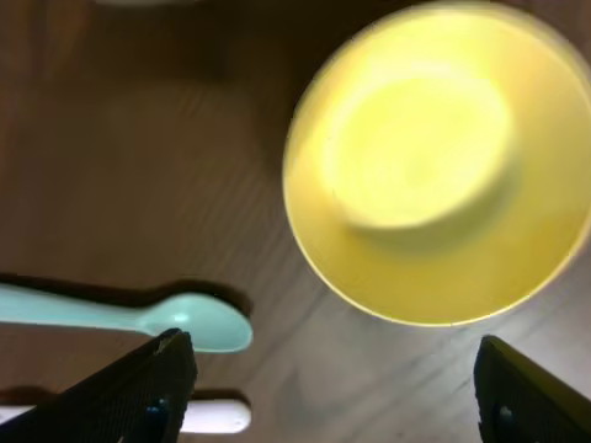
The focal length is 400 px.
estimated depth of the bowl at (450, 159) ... 17.6 centimeters
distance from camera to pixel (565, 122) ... 15.2 centimeters
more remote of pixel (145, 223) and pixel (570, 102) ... pixel (145, 223)
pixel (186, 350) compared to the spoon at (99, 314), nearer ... pixel (186, 350)
